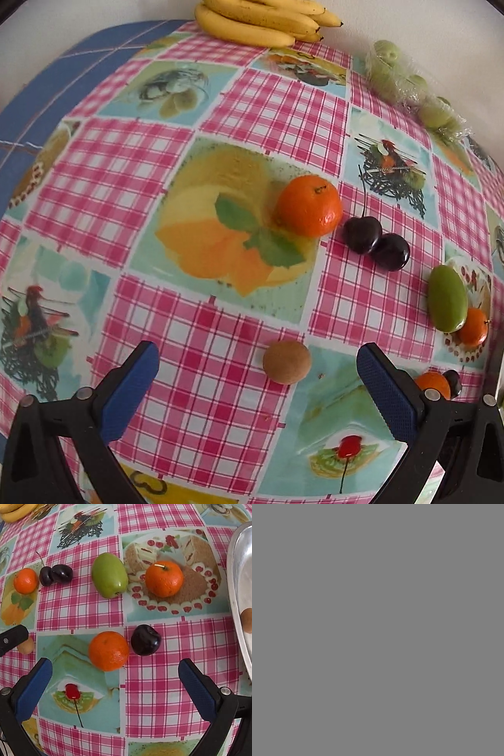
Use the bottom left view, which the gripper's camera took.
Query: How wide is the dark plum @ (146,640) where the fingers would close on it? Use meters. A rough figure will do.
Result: 0.03
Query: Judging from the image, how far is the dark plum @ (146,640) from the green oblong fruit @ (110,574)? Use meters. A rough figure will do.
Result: 0.07
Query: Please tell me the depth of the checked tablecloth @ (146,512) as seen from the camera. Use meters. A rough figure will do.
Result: 0.18
